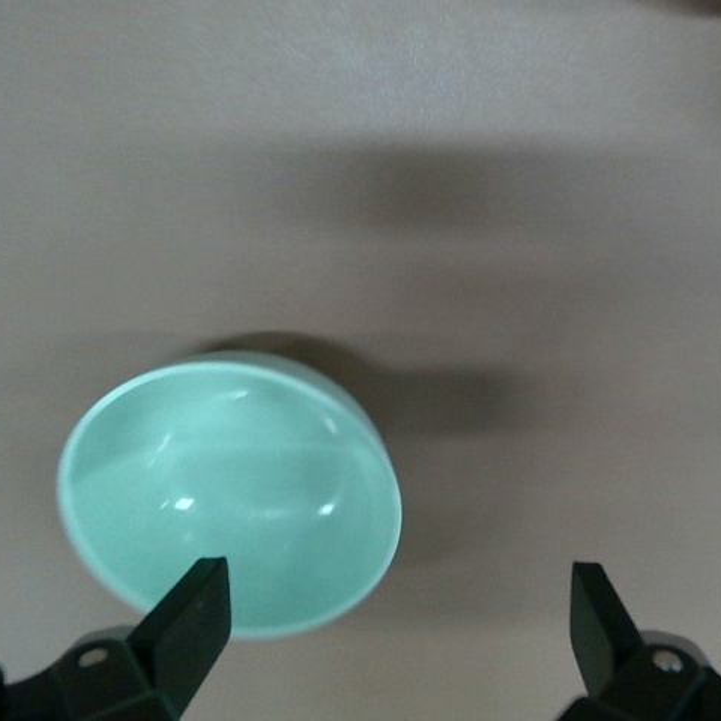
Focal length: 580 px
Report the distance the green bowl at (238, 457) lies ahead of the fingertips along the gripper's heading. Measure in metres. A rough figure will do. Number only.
0.12
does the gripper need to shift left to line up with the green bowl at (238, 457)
yes
